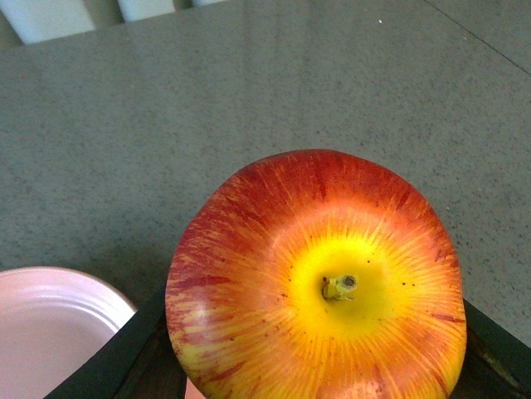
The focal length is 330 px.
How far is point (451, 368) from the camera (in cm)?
6.5
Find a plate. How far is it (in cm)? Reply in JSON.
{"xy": [60, 313], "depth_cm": 23.1}
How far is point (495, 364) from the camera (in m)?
0.064
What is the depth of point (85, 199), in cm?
29.5
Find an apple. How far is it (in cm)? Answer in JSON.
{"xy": [314, 286], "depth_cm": 6.9}
